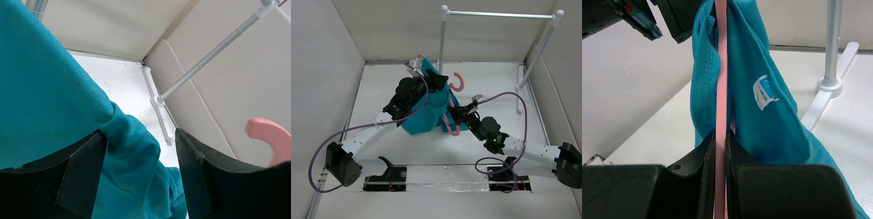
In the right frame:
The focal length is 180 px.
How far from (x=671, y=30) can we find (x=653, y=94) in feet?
1.937

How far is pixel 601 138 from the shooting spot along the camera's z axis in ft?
2.114

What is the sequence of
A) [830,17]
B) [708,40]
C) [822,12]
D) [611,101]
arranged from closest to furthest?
[708,40], [830,17], [822,12], [611,101]

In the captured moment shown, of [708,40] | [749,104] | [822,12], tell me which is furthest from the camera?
[822,12]

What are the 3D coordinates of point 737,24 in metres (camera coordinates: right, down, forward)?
(0.007, -0.065, 0.135)

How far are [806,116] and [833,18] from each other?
0.200 metres

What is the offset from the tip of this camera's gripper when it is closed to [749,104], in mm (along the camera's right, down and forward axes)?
(23, -25, 2)

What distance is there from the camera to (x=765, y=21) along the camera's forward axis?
67.5 centimetres

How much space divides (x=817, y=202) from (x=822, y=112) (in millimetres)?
430

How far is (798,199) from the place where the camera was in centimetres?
3.0

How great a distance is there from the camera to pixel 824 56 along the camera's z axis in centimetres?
56.1

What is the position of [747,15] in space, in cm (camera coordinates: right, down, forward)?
(1.4, -7.3, 13.7)

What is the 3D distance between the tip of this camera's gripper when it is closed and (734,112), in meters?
0.021

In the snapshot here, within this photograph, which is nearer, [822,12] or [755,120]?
[755,120]

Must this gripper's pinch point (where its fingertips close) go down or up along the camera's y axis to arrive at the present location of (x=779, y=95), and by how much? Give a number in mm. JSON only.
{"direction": "up", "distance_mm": 31}

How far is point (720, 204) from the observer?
0.104m

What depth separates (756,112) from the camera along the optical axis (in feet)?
0.503

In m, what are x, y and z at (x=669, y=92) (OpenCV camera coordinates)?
(-0.249, -0.076, 0.765)

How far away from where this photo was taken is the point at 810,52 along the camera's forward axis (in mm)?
603

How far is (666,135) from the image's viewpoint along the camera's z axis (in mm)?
577

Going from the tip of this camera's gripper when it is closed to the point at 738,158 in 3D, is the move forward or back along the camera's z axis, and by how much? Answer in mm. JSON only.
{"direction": "back", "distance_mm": 61}

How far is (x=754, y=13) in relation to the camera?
13.9cm

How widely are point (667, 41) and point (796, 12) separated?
0.477 metres

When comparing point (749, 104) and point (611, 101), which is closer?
point (749, 104)

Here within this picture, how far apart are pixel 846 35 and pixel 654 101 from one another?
70.9cm

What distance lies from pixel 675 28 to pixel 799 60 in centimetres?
51.0
